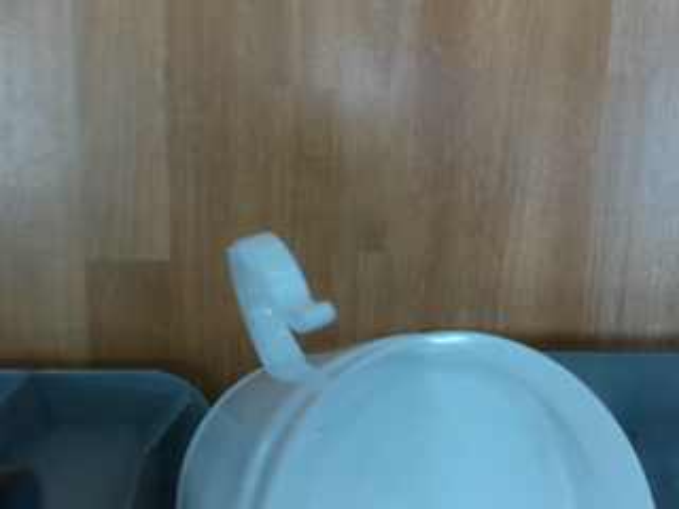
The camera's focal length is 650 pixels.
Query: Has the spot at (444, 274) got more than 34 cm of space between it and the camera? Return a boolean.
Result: false
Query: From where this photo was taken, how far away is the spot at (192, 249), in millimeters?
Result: 218 mm
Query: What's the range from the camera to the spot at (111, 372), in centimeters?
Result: 21.0 cm
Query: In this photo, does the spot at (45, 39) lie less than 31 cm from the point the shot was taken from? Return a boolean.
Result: true
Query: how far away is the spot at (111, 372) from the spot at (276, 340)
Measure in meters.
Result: 0.082 m
